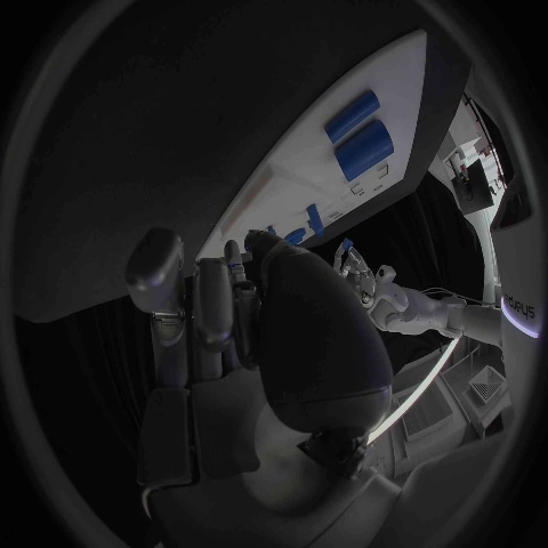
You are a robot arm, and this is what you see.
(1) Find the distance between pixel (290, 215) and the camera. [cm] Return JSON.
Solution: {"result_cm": 25.2}
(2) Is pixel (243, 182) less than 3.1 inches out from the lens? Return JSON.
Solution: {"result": false}
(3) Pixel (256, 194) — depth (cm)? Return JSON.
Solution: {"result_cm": 15.0}
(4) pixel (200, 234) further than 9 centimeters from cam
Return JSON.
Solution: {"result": true}
